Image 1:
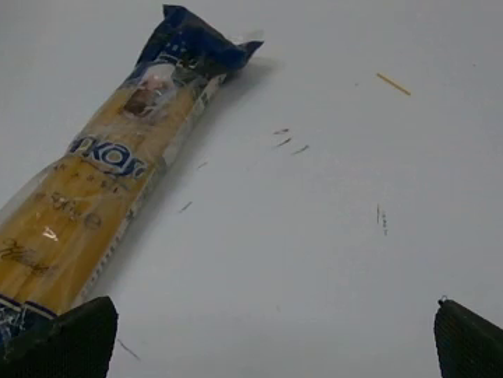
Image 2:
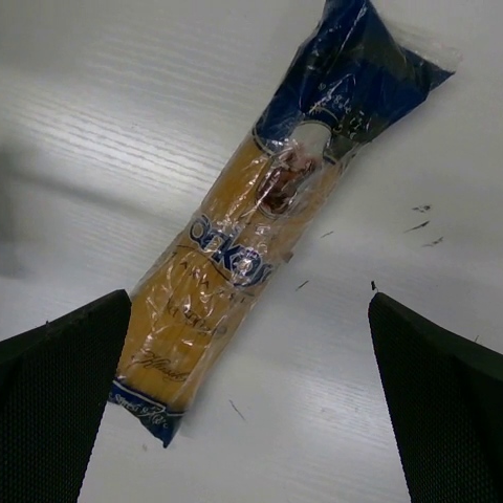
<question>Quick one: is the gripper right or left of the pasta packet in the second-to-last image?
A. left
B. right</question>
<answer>B</answer>
